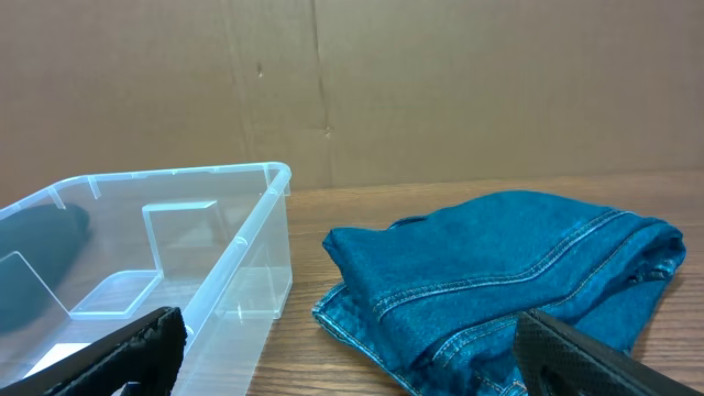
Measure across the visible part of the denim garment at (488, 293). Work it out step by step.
True size ≈ 30.0 cm
Edge pixels: (328, 293), (661, 293)
Size in pixels = 661 - 328 = 333 px
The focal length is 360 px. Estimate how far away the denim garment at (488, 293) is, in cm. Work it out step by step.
Depth = focal length * true size / size in pixels = 360 * 30.0 / 333 = 32.4 cm
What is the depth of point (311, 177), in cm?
65.4
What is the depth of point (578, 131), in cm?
57.7
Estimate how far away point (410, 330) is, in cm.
24.6
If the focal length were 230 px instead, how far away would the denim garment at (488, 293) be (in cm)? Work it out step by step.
Depth = focal length * true size / size in pixels = 230 * 30.0 / 333 = 20.7 cm
